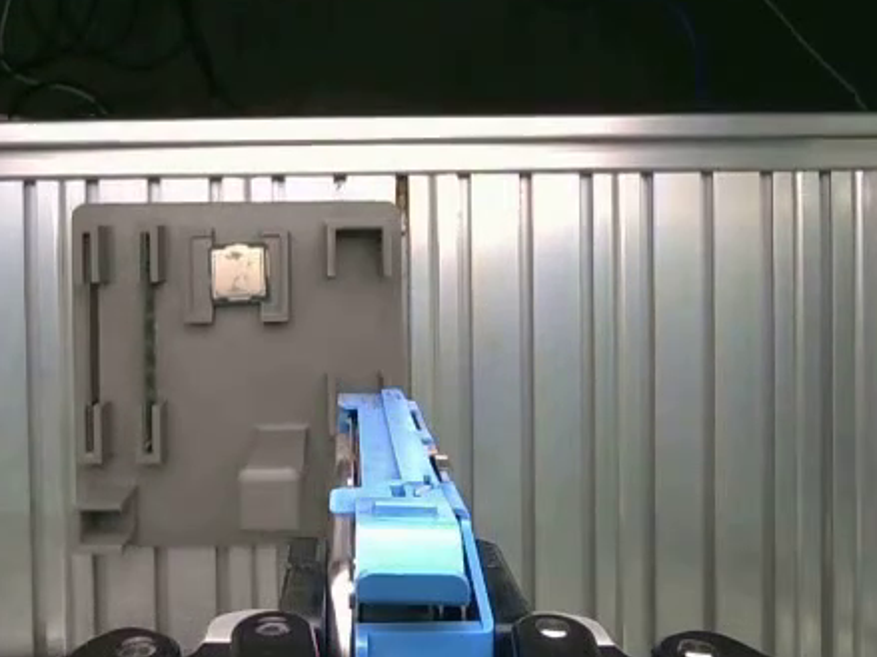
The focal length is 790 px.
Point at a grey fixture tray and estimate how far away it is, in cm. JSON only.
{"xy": [184, 380], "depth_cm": 50.3}
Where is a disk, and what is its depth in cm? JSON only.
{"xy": [404, 568], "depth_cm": 12.2}
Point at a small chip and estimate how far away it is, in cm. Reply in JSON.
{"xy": [236, 274], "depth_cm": 49.2}
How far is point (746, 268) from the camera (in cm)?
51.8
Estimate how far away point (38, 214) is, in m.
0.51
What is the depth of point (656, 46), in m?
1.36
